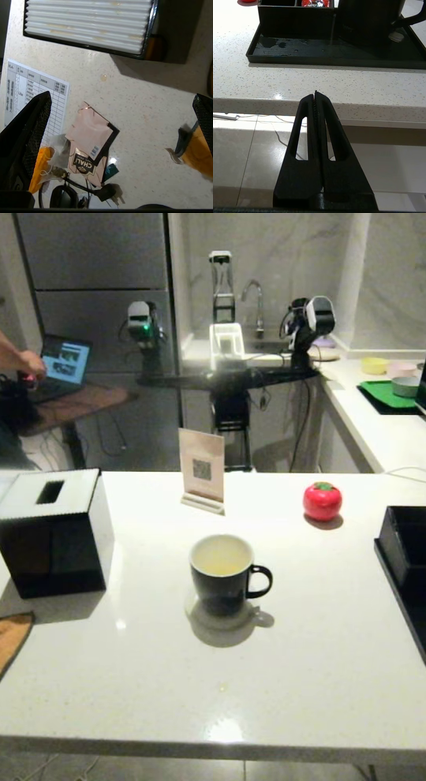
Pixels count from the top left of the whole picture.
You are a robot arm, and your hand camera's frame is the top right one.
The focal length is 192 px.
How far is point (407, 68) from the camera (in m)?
0.352
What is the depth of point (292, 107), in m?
0.305
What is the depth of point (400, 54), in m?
0.383
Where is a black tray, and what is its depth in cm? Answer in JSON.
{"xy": [339, 58], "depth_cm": 34.5}
